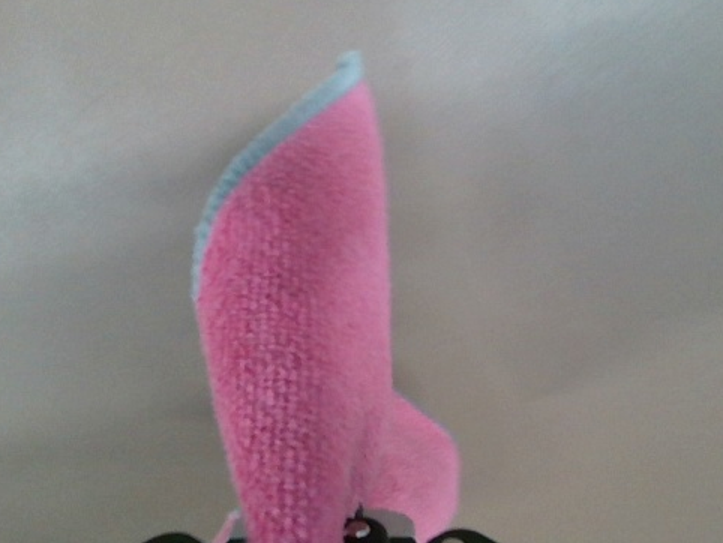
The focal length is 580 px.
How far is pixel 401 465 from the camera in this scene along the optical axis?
23.9 cm

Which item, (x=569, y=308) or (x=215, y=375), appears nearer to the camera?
(x=215, y=375)

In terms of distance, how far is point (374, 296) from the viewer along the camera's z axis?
172 mm

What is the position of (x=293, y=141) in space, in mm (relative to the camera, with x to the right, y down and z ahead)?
(-22, -42, 191)

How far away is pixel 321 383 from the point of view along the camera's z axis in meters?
0.133

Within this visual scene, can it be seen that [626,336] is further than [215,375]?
Yes

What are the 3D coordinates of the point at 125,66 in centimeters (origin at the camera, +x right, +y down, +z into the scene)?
(-13.9, -12.1, 34.2)

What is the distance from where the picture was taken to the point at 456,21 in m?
0.316

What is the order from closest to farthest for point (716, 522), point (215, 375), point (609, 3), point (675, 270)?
point (215, 375), point (609, 3), point (675, 270), point (716, 522)

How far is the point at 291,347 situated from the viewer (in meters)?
0.134

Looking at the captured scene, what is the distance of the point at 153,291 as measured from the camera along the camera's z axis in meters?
0.383

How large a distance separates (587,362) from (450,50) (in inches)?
8.24

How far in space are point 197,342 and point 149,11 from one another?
206 mm

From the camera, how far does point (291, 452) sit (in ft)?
0.375

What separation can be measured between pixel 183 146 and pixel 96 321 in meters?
0.137

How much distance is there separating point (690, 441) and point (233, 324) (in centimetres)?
35.5

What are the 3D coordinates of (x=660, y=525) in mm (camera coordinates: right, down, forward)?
(208, 177, 396)

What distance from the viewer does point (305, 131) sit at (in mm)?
196

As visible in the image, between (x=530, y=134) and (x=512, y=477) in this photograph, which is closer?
(x=530, y=134)

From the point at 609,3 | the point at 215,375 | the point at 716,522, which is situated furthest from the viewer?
the point at 716,522

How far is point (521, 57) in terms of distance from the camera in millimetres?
319

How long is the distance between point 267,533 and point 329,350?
0.047 metres

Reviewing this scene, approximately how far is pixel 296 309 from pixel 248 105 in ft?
0.772
